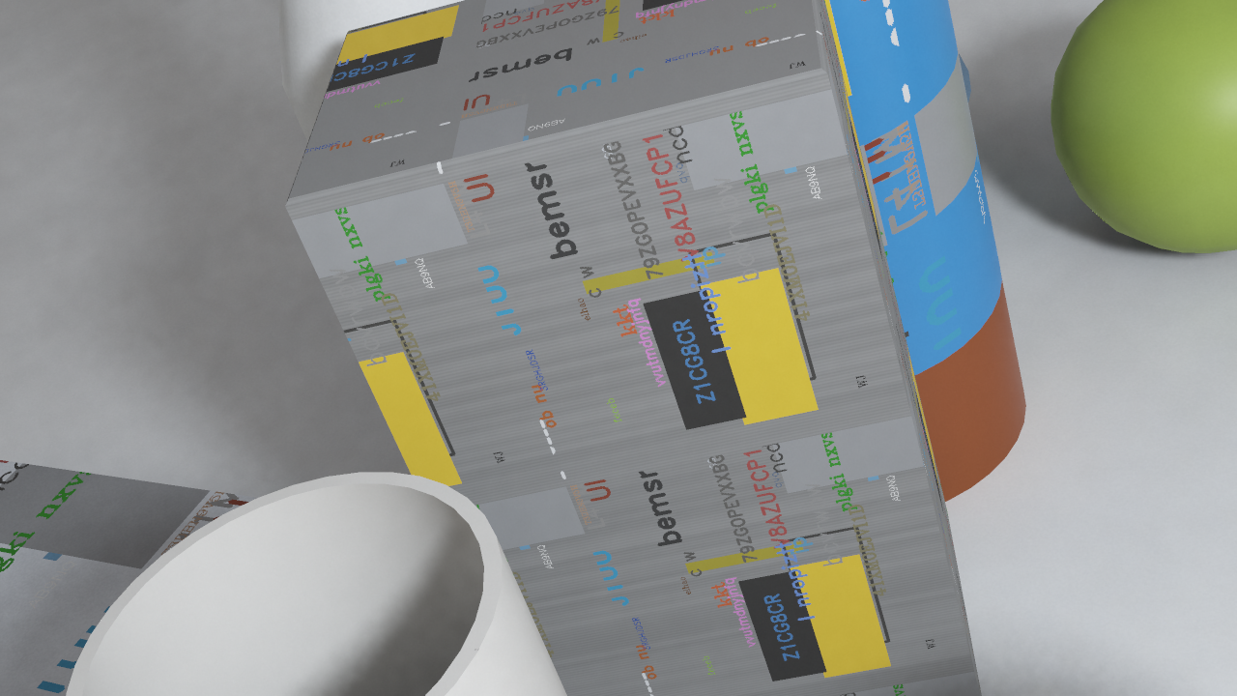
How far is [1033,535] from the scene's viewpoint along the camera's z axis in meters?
0.403

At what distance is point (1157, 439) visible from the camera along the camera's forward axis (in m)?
0.417

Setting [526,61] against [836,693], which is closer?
[526,61]

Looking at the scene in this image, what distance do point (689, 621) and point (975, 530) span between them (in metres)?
0.095

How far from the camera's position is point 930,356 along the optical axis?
0.397 meters

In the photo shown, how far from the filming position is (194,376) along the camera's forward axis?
57.1 cm

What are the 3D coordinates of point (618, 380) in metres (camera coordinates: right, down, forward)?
(0.000, 0.006, 0.313)

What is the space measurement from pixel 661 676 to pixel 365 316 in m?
0.105

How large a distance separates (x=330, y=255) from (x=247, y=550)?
0.182 ft

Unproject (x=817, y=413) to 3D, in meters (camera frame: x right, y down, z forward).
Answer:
(0.036, 0.012, 0.316)

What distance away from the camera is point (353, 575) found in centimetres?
31.6

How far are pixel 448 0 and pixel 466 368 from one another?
0.300ft

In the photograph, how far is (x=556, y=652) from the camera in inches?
13.95

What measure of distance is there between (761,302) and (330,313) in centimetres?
30.2

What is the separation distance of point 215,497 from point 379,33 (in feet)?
0.649

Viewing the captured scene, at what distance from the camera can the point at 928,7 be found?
363mm

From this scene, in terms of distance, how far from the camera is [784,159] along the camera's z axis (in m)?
0.285

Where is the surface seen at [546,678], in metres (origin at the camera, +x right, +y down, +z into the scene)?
(-0.012, 0.054, 0.284)

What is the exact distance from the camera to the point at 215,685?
1.026ft

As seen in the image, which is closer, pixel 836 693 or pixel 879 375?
pixel 879 375
